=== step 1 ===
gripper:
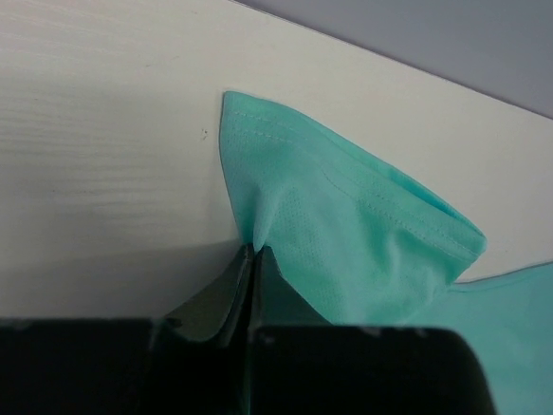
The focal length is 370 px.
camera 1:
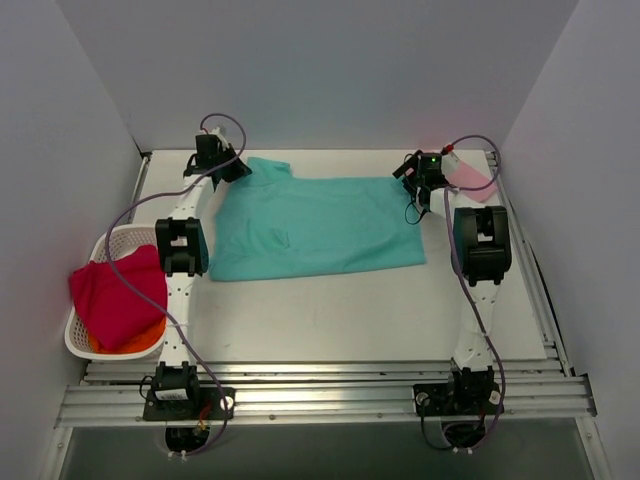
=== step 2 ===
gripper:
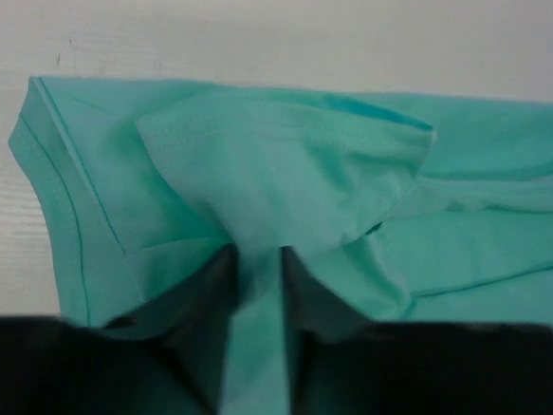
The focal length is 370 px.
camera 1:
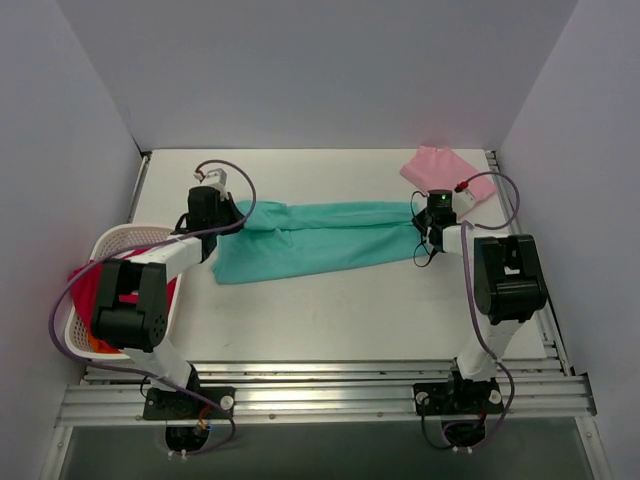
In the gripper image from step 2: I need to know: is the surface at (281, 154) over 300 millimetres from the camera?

No

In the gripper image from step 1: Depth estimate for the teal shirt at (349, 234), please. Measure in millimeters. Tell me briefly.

Looks like 183 millimetres.

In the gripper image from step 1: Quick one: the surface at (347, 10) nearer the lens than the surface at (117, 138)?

No

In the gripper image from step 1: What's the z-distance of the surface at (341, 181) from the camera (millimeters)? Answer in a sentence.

It's 179 millimetres away.

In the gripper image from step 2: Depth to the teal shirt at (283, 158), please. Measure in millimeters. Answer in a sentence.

It's 182 millimetres away.

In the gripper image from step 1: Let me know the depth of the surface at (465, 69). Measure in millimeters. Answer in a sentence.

It's roughly 237 millimetres from the lens.

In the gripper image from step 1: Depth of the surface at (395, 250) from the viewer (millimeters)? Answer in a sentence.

The camera is 200 millimetres from the surface at (395, 250).

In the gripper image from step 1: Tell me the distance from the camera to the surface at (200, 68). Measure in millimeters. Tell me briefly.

140 millimetres, roughly.

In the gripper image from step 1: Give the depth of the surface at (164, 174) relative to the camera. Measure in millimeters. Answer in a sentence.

It's about 133 millimetres away.

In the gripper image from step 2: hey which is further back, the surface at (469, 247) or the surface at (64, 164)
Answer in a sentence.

The surface at (469, 247), it's more distant.

